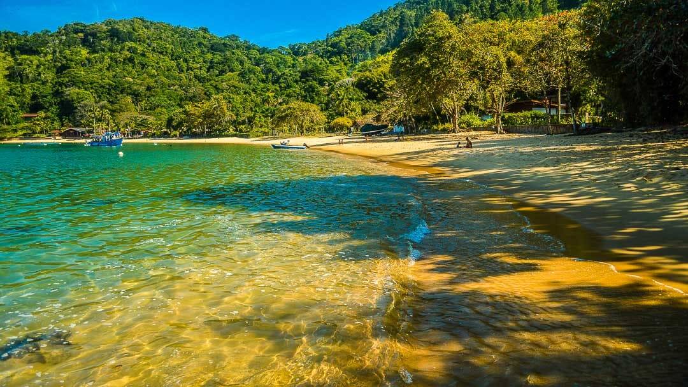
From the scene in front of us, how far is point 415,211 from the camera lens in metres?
13.1

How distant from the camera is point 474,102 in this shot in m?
59.5

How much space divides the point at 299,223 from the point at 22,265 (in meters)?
6.75

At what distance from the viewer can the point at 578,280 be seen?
6.45m

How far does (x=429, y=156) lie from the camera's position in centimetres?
3234

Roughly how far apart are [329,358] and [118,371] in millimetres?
2547

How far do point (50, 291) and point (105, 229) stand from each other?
4967mm

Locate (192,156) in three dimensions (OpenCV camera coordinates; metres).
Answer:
(-19.28, -4.73, 50.06)

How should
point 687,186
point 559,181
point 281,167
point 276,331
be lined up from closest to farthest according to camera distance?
point 276,331 < point 687,186 < point 559,181 < point 281,167

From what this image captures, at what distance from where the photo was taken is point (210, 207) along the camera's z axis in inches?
592

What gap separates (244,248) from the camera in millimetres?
9594

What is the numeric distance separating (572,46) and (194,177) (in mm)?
30058

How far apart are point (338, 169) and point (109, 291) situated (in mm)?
22005

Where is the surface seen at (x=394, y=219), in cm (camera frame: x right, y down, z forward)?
(155, 80, 1226)

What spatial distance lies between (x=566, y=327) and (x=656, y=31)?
445 inches

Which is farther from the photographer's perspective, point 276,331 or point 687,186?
point 687,186

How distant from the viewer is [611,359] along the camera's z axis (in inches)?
163

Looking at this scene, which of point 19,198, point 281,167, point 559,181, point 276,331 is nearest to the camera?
point 276,331

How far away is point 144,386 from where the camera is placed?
4.43m

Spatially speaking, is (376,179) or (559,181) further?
(376,179)

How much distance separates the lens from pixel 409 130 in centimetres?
7206

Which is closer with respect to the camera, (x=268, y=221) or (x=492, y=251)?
(x=492, y=251)

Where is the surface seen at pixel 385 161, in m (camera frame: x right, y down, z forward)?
(3.59, -2.71, 33.91)
